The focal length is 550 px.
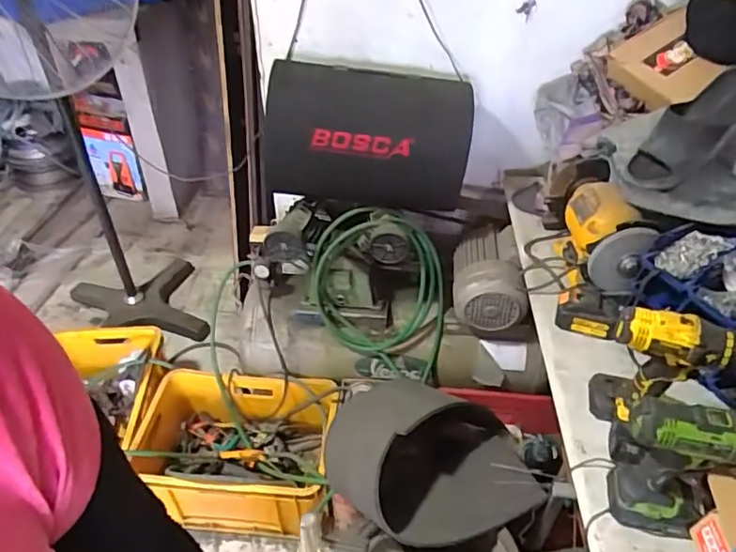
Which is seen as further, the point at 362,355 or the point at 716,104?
the point at 362,355

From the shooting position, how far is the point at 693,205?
1.016 m

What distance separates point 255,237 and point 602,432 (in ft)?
3.578

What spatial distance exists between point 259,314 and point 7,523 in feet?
4.617

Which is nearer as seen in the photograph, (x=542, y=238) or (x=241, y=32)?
(x=542, y=238)

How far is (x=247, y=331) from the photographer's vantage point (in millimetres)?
1642

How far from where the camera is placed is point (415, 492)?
1539 mm

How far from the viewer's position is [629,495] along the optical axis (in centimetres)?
79.6

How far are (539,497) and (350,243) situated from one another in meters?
0.762

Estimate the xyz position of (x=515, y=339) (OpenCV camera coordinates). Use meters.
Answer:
(0.418, 0.179, 1.559)

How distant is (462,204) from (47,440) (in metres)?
1.493

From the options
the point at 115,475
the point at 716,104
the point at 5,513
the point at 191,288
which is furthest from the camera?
the point at 191,288

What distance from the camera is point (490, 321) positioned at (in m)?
1.474

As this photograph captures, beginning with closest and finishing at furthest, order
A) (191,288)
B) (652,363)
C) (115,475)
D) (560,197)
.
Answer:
(115,475)
(652,363)
(560,197)
(191,288)

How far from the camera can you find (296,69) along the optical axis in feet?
4.599

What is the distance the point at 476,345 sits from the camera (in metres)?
1.591

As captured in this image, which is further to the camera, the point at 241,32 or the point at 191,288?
the point at 191,288

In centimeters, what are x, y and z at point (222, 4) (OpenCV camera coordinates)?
(-41.2, -77.2, 156.7)

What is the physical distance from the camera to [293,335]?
162.4cm

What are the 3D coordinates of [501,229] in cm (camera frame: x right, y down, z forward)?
(38.3, -13.3, 157.8)

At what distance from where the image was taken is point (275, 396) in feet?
5.615

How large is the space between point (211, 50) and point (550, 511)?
2.333 metres

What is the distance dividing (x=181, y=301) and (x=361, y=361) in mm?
1110
